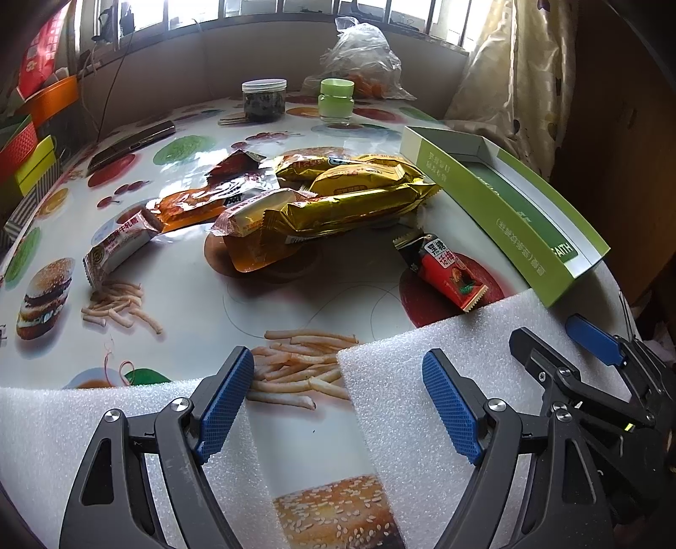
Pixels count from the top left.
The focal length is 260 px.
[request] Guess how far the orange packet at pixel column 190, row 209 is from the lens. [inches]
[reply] 6.8 in
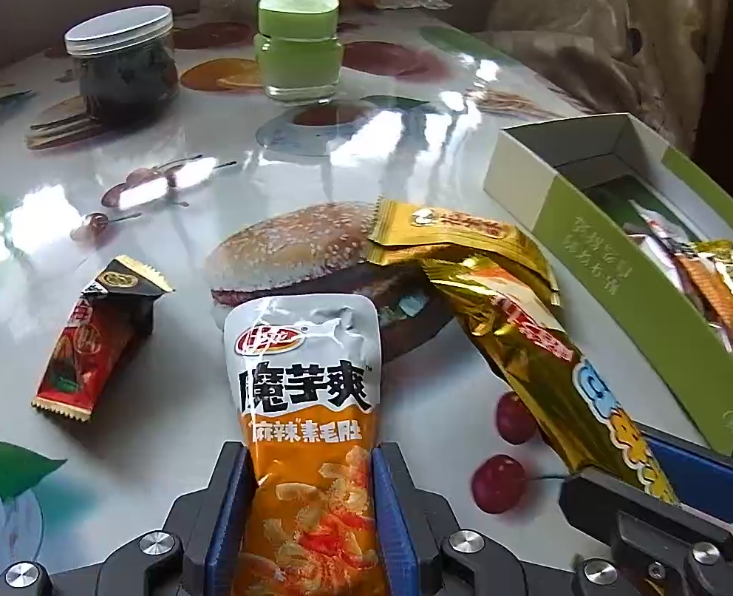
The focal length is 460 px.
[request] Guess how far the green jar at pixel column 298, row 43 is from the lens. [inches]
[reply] 9.4 in
